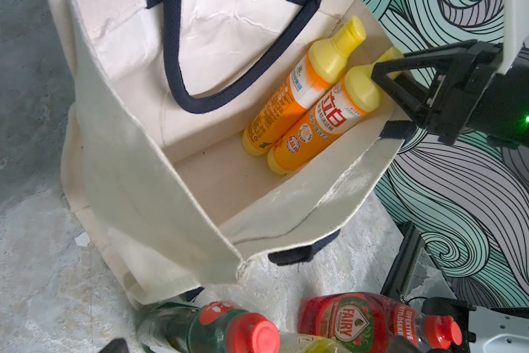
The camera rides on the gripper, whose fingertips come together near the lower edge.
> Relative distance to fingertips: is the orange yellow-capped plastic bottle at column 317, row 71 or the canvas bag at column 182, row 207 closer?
canvas bag
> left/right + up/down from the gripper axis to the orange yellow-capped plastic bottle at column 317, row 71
right: 7.5 cm, then up: 7.5 cm
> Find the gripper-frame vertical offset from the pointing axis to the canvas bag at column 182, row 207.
up: 2.9 cm
